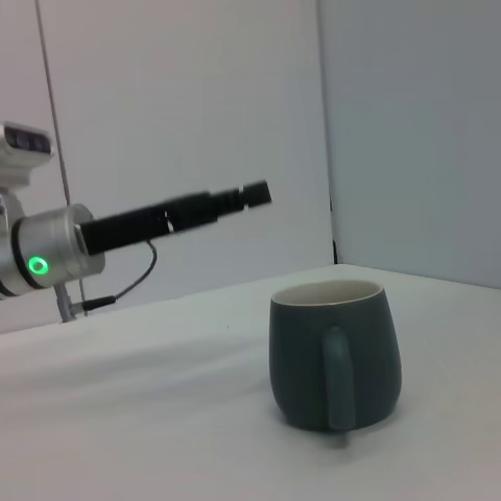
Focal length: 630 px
i wonder if the cup located at x=335, y=354 is wider than 7 centimetres
Return a boolean. True
How far back from the lens is the cup located at x=335, y=354? No need to be exact. I'd estimate 42 centimetres.
